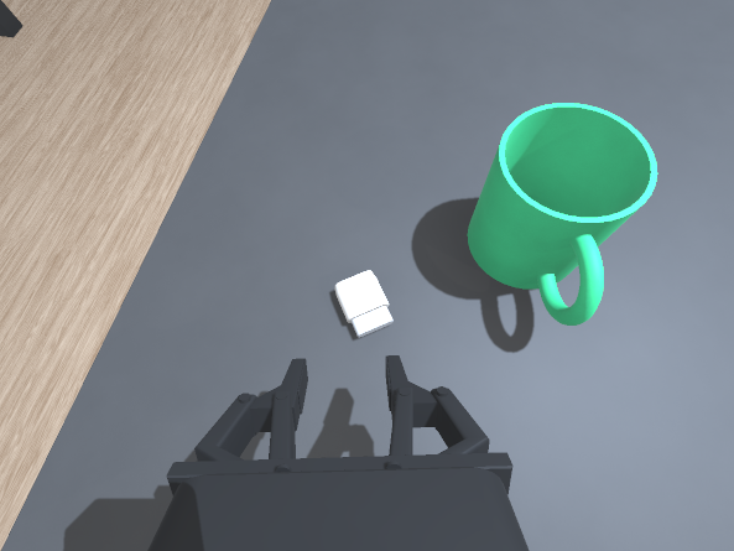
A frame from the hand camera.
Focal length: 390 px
Prompt: How much further from the lens than the mug @ x=568, y=180 is the surface at x=42, y=368 (mm)?
Response: 727 millimeters

Prompt: Which one is farther, camera-wise: the surface at x=123, y=229 or the plug @ x=364, y=302?
Response: the surface at x=123, y=229

Prompt: Which is closer: the surface at x=402, y=181, the surface at x=77, y=195?
Response: the surface at x=402, y=181

Prompt: Give an estimate of the distance between the surface at x=691, y=63 and the surface at x=123, y=229. [mm]
Response: 1282 millimeters

